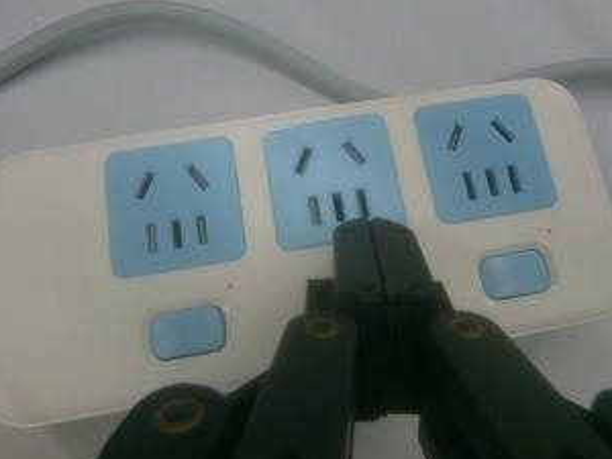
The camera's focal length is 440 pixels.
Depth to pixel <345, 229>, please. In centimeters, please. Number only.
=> 10.6
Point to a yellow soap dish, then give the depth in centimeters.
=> No yellow soap dish in view
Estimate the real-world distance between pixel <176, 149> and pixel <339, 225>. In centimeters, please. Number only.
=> 4.7
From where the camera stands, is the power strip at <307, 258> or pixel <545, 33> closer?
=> power strip at <307, 258>
